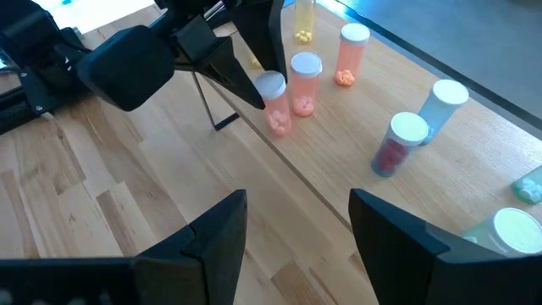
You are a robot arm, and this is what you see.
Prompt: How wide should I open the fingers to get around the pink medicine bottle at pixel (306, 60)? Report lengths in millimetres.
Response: Close to 23 mm.

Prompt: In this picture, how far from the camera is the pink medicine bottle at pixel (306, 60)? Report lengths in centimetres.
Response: Maybe 23.8 cm.

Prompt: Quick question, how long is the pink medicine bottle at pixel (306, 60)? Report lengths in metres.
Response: It's 0.063 m long.

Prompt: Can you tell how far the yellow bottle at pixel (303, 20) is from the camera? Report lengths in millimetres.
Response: About 321 mm from the camera.

